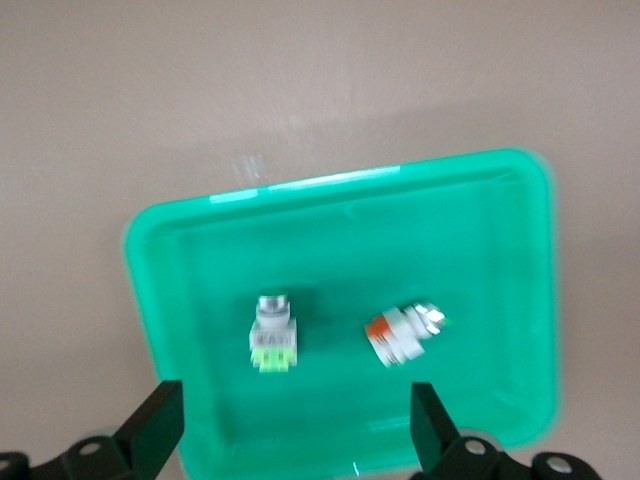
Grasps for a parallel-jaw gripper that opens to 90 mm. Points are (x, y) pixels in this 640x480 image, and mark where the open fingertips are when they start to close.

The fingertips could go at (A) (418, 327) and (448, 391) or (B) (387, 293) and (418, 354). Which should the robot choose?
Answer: B

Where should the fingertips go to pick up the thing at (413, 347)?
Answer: [[380, 292], [411, 360]]

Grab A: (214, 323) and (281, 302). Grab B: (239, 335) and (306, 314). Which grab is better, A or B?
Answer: B

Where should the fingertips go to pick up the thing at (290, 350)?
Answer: [[240, 324], [308, 323]]

